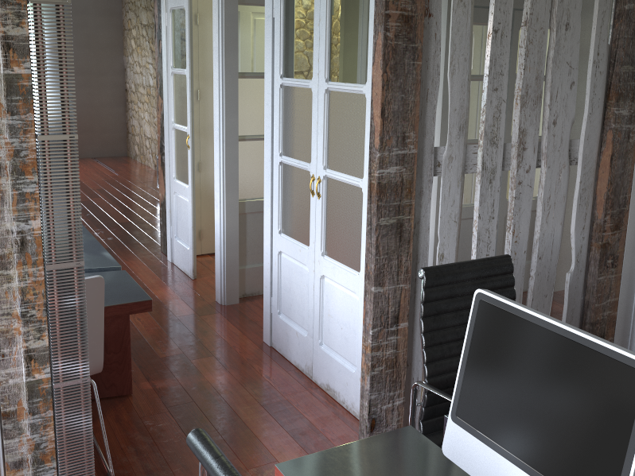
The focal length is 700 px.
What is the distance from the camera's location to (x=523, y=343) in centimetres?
152

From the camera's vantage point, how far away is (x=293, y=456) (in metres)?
3.17

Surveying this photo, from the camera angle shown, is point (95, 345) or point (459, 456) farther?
point (95, 345)

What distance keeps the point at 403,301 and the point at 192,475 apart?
1.16 m

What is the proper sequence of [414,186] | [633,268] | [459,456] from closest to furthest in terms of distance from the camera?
[459,456] → [414,186] → [633,268]

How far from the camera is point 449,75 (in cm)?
272

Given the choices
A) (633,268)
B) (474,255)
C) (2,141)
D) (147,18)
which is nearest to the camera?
(2,141)

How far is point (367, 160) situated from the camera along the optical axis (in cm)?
316

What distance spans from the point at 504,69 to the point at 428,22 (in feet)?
1.44

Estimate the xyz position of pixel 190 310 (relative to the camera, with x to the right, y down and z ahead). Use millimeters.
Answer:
(-875, 497, 4894)

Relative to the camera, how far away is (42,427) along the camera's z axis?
2312 millimetres

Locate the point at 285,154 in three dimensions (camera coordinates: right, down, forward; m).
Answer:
(-0.18, -0.47, 3.92)

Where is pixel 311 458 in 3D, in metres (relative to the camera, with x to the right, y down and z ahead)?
(-0.02, 0.56, 1.83)

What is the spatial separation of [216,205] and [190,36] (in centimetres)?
129

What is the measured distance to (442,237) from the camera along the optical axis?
2.89 metres

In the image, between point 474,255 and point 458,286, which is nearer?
point 458,286

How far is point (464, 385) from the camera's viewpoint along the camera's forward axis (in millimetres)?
1673

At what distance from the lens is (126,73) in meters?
11.4

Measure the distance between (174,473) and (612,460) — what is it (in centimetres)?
214

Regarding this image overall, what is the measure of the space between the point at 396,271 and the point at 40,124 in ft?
4.59

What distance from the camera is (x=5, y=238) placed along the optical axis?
83.4 inches

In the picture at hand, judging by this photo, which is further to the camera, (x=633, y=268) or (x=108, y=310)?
(x=633, y=268)

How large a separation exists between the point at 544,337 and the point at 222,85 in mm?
3538
